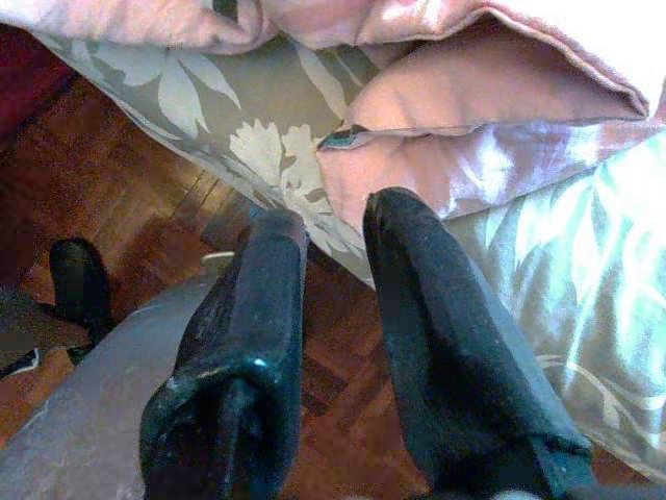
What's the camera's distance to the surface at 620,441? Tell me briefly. About 0.276 m from the camera.
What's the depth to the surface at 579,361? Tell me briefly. Maybe 0.253 m.
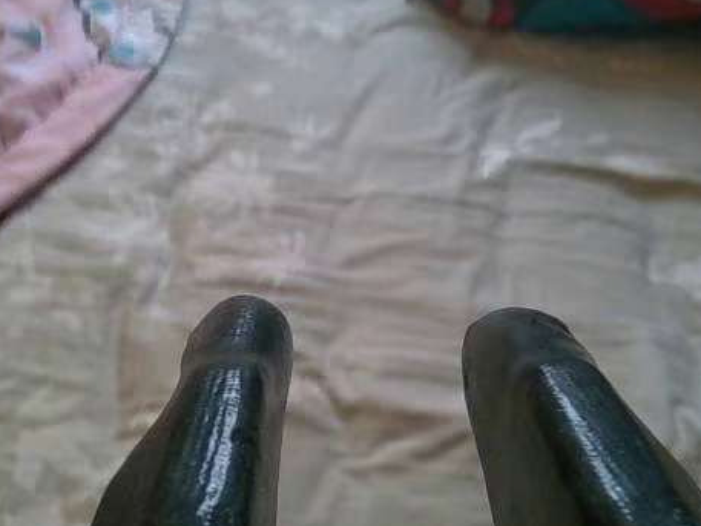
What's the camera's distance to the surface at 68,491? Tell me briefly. About 0.342 m from the camera.
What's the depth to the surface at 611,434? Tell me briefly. Maybe 0.064 m.
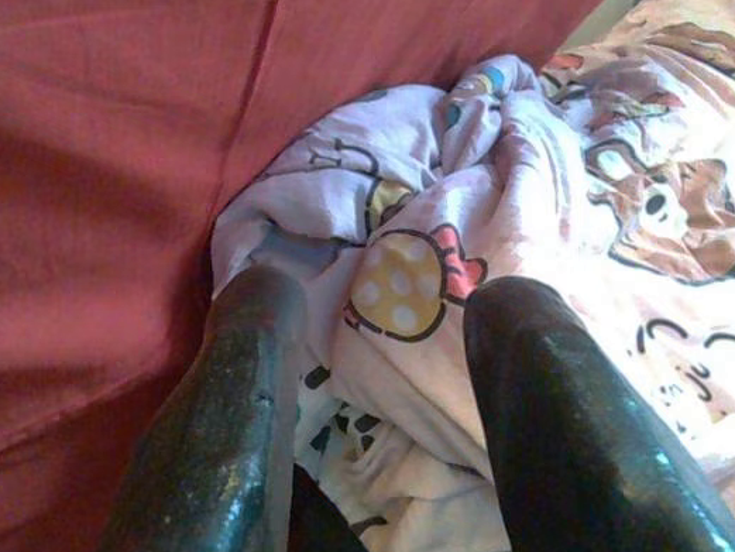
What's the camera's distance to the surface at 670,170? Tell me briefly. About 0.550 m from the camera.
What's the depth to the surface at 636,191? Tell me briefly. Maybe 0.524 m.
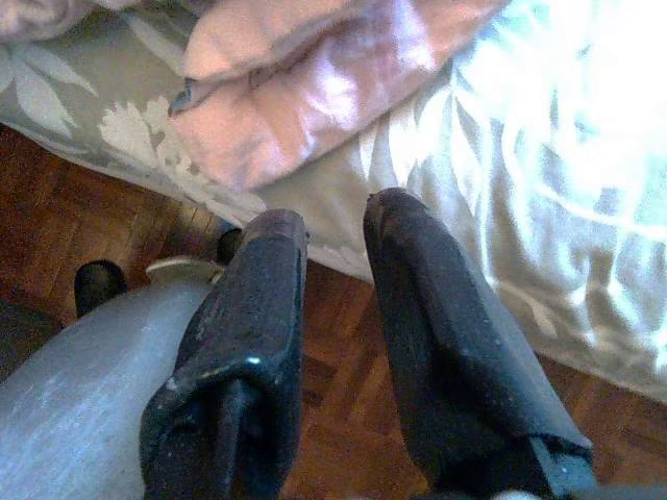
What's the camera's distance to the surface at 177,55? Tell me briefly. About 0.197 m from the camera.
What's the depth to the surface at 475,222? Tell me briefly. Maybe 0.233 m.
